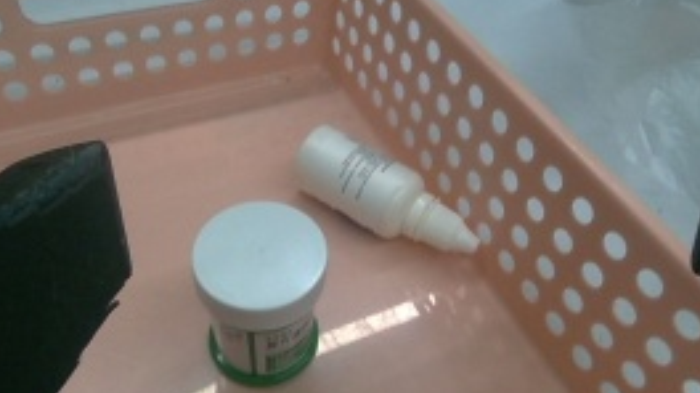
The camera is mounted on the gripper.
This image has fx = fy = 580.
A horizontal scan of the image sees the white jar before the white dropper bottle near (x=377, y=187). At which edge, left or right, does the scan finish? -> right
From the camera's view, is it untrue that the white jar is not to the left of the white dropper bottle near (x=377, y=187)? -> yes
